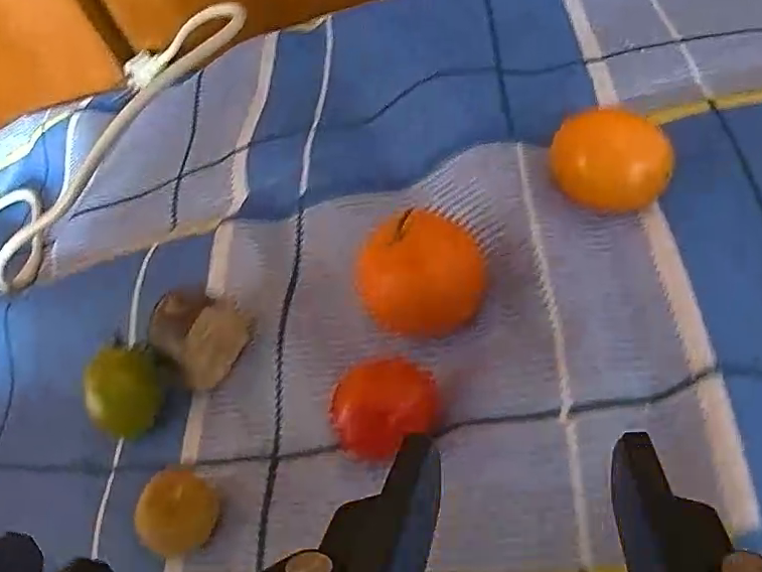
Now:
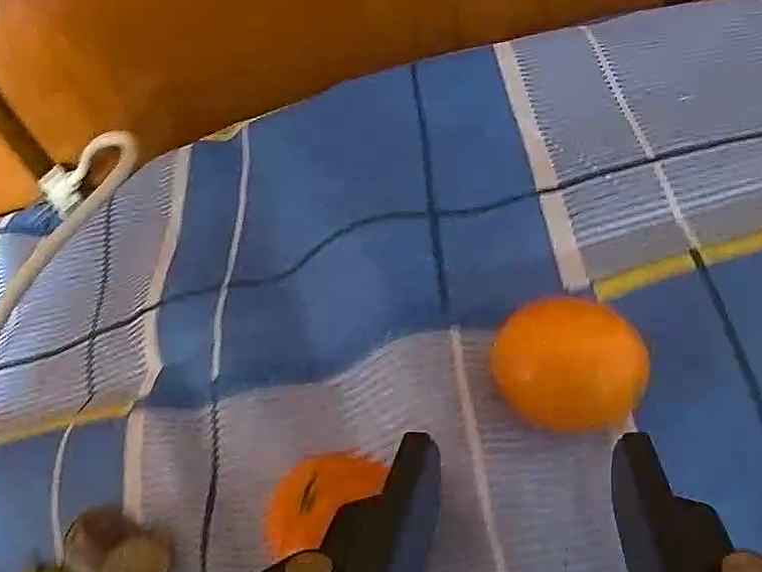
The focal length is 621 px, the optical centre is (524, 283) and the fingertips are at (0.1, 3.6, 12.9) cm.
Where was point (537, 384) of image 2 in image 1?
[589, 168]
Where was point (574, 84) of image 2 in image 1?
out of view
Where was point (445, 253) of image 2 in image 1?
[509, 95]
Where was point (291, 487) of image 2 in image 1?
[381, 236]
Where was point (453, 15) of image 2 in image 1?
out of view
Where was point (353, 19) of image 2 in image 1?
out of view
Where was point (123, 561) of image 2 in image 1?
[206, 330]
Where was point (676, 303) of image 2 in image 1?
[695, 131]
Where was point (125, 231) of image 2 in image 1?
[213, 98]
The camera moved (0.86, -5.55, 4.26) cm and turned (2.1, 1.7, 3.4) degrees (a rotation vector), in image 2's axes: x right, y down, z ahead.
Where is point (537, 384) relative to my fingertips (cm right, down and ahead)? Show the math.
Match in image 1: (589, 168)
Lens distortion: small
Without the rotation = (589, 168) rotated by (-2.1, -1.7, -3.4) degrees = (564, 189)
Shift in y = 189 - 384 = -195 px
Pixels from centre = 189 - 283 = -94 px
Depth = (focal length · move down - pixels from centre · move ahead) / shift = (621 · (-5.55) - (-94) · 4.26) / (-195) = (-3446.55 - (-400.44)) / (-195) = -3046.11 / (-195) = 15.6 cm
Right of the camera = (x - centre x) · depth / focal length = (537 - 524) · 15.6 / 621 = 0.3 cm
Down from the camera = (y - centre y) · depth / focal length = (384 - 283) · 15.6 / 621 = 2.5 cm
Offset = (right, down, depth) - fingertips = (0.3, 2.5, 15.6) - (0.1, 3.6, 12.9) = (0.2, -1.1, 2.7) cm
Would closing now pinch that exact spot? no
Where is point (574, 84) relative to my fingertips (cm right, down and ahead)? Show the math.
Match in image 1: out of view, so can't triangulate
Depth ≈ 24.4 cm
Right of the camera ≈ 2.1 cm
Down from the camera ≈ -8.2 cm
Offset = (right, down, depth) - fingertips = (2.1, -8.2, 24.4) - (0.1, 3.6, 12.9) = (2.0, -11.8, 11.5) cm
Would closing now pinch that exact spot? no
